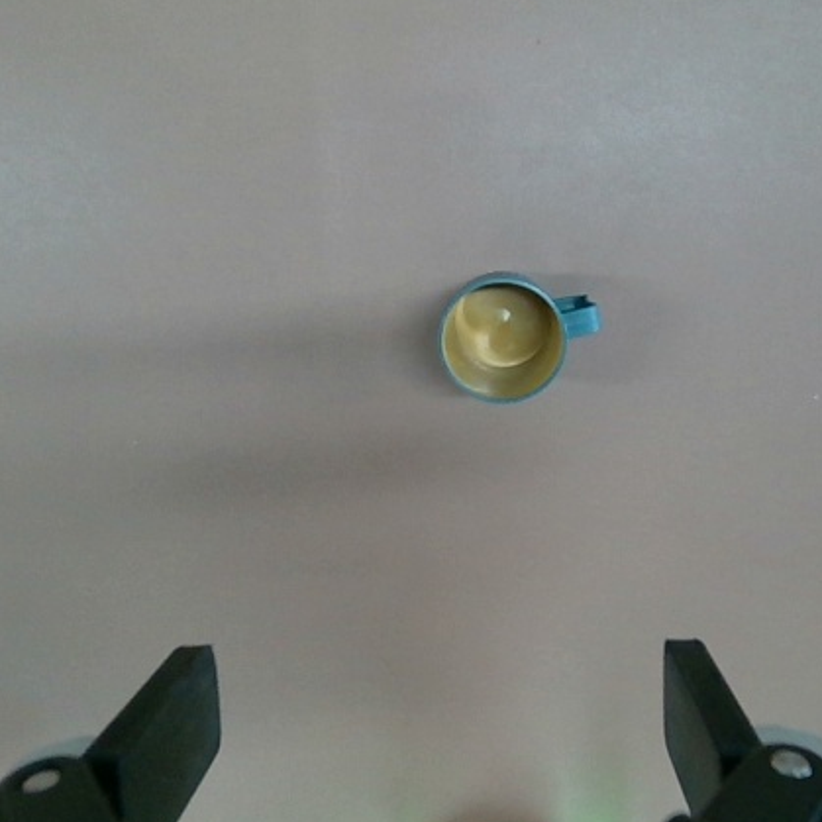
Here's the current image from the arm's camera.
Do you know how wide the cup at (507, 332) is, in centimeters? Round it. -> It's about 9 cm across.
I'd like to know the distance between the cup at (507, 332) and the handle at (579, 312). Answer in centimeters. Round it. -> Straight line: 7 cm.
